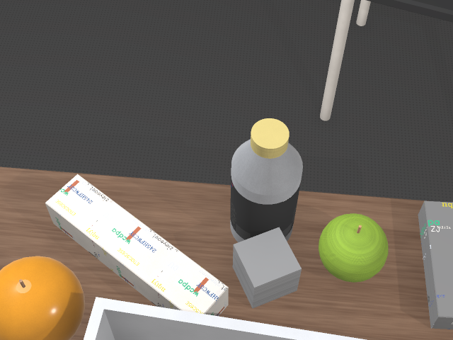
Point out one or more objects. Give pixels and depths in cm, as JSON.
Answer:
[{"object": "bottle", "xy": [265, 182], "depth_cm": 55.4}]

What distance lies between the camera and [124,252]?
23.49 inches

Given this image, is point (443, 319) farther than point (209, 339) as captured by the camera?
Yes

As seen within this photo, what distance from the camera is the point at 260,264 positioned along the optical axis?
585mm

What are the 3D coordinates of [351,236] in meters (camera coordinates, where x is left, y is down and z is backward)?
(-0.106, 0.056, -0.588)

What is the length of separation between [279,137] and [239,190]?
64 millimetres

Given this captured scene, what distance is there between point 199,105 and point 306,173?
0.351 metres

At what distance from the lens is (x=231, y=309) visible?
23.98 inches

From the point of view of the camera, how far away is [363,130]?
1816 mm

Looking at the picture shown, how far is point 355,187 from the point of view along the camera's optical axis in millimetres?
1716

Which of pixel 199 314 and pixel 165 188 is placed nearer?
pixel 199 314

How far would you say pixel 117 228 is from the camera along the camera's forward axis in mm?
610

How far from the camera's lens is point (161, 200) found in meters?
0.673

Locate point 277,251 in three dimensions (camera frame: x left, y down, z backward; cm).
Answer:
(-4.4, 7.0, -59.2)

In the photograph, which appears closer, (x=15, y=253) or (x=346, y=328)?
(x=346, y=328)

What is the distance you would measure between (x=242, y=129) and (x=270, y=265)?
1244mm

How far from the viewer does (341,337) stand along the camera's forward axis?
1.698ft

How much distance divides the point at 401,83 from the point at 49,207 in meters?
1.463
